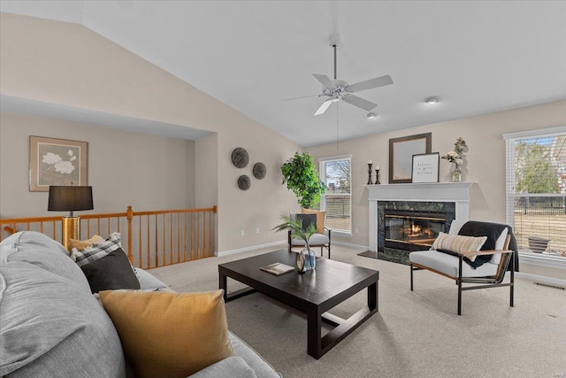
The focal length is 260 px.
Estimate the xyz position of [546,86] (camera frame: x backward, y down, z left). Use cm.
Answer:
(-316, -123, -317)

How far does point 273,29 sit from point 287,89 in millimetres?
1149

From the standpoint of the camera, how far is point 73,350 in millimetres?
648

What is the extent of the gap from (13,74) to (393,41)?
4.28 m

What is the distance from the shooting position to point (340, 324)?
2355 mm

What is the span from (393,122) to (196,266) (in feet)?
13.6

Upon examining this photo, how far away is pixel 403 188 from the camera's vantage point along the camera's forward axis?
4785 millimetres

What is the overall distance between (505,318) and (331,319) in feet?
5.50

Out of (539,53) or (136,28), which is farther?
(136,28)

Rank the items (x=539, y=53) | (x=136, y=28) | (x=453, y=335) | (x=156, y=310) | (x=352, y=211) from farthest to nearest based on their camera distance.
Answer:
1. (x=352, y=211)
2. (x=136, y=28)
3. (x=539, y=53)
4. (x=453, y=335)
5. (x=156, y=310)

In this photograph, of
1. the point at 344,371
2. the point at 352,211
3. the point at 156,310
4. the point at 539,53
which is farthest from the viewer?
the point at 352,211

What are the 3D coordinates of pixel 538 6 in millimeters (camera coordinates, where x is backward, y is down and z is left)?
(-2217, -1536, -2151)

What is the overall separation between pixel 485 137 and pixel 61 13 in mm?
5908

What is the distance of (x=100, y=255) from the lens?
1812 millimetres

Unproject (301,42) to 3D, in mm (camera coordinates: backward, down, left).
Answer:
(-3037, -1696, -209)

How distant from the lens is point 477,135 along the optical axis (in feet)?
13.3

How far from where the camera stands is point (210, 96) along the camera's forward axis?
4656mm

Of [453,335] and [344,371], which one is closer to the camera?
[344,371]

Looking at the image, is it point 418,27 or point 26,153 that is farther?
point 26,153

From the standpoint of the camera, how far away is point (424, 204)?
4602 millimetres

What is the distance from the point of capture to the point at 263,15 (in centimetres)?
278

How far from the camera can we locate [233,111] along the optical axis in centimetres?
501

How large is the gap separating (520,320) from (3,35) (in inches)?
242
